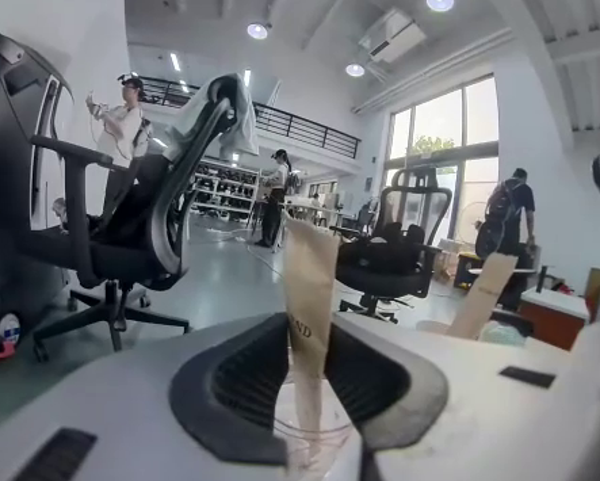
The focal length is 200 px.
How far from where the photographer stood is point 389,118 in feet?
16.000

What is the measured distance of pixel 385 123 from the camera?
4927 millimetres

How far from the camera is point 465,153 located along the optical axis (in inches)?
126.96

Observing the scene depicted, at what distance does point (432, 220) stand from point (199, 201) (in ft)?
18.462

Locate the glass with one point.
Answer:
(306,441)

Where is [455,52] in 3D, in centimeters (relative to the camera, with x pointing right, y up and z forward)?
(319.7, 367.6, 239.7)

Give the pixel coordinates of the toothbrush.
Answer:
(309, 267)

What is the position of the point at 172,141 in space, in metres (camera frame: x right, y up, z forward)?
(-0.454, 0.335, 0.595)

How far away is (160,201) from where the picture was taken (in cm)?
54.4

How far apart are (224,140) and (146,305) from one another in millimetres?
978

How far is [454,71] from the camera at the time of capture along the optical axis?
286.3cm

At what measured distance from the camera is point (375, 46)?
3.070m

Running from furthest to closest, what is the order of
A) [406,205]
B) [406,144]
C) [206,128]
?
[406,144] > [406,205] > [206,128]

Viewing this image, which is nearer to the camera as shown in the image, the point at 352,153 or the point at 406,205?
the point at 406,205

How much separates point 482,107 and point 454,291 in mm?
3713

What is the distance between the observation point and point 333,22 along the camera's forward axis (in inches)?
132.72

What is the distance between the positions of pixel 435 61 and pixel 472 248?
4042 millimetres

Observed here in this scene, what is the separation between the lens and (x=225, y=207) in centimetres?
536.9

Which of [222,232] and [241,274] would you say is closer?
[241,274]
